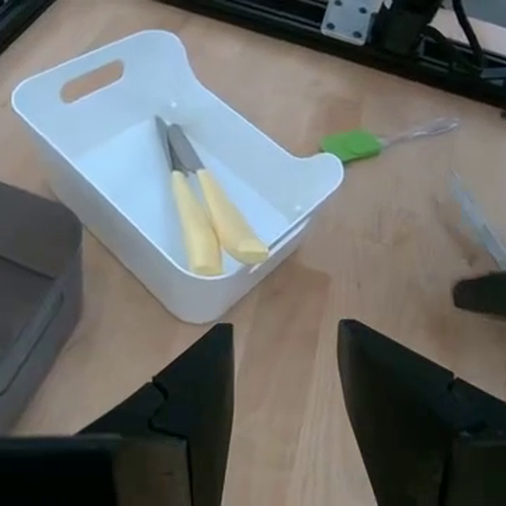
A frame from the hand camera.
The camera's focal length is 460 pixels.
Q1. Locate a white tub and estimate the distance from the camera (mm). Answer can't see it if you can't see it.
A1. (145, 169), 370 millimetres

